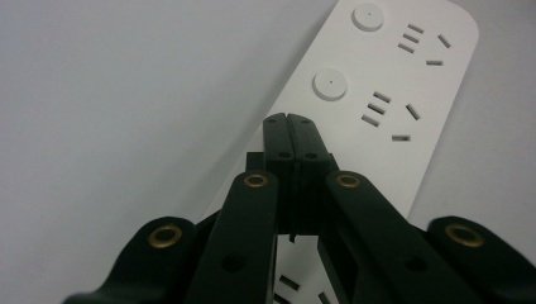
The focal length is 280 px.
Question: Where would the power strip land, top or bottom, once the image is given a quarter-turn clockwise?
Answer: bottom

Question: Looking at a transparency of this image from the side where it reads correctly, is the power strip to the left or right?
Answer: right

